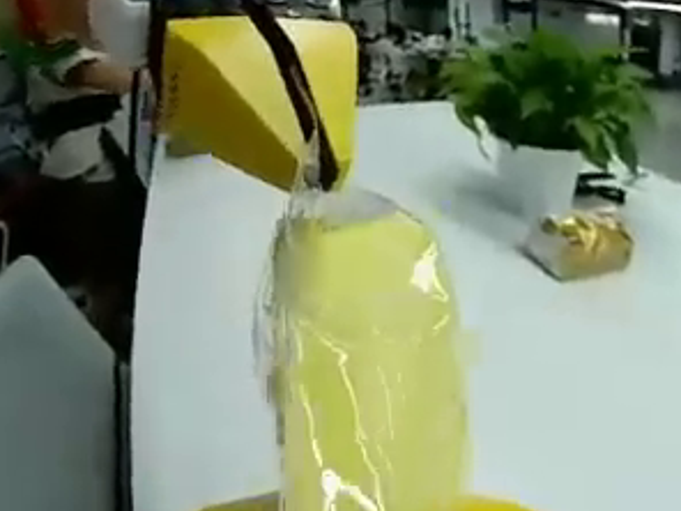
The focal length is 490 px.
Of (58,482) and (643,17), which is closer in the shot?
(58,482)

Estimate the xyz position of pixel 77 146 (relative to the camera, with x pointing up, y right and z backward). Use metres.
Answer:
(0.296, -0.697, -1.131)

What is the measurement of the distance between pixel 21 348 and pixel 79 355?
3.03 inches

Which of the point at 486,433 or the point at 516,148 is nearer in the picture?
the point at 486,433

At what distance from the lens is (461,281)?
620 millimetres

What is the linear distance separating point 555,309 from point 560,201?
0.978 ft

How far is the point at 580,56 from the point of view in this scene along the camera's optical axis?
26.02 inches

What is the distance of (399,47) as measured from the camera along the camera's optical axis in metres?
5.19

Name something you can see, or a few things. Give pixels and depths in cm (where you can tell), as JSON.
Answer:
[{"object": "yellow silicone block", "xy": [360, 408]}, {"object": "potted plant", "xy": [555, 109], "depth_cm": 68.1}, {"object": "white table", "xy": [613, 431], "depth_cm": 36.3}]

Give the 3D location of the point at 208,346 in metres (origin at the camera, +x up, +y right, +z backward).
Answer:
(-0.099, -0.146, -0.516)

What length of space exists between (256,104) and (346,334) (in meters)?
0.05

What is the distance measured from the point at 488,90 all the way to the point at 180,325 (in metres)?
0.60

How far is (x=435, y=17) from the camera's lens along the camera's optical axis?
534.4 centimetres

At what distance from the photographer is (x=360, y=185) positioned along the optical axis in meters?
0.99

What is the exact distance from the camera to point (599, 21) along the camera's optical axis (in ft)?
15.36

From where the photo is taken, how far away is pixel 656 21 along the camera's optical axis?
4263mm

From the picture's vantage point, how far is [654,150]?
12.827 ft

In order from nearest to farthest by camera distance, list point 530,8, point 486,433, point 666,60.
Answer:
point 486,433
point 666,60
point 530,8
